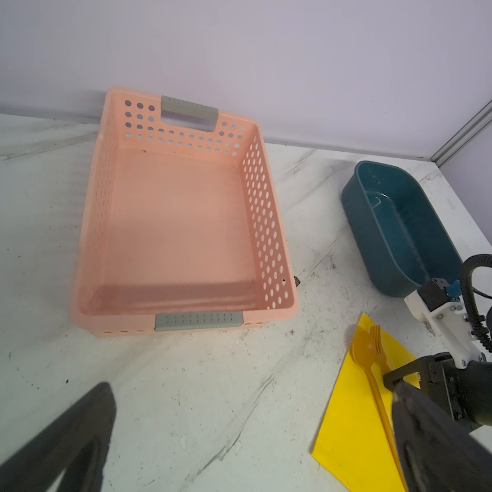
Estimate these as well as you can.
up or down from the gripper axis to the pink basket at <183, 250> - down
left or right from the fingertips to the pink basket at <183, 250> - left
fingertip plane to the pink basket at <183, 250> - 264 mm
